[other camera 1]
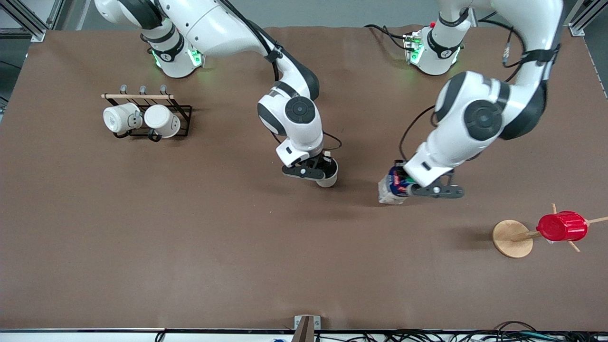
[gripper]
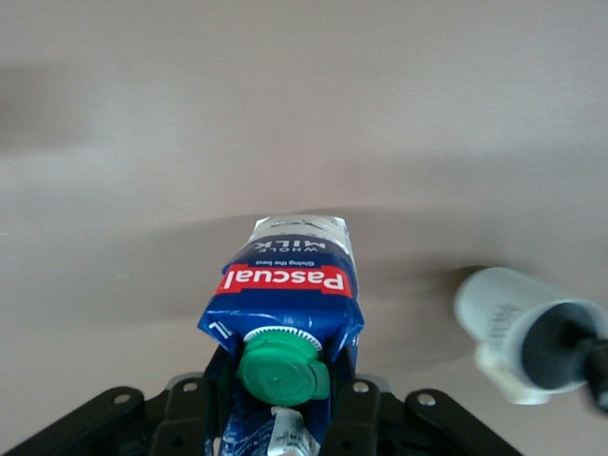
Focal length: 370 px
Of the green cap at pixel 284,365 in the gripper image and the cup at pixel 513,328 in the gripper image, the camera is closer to the green cap.
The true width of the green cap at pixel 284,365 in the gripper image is 33 mm.
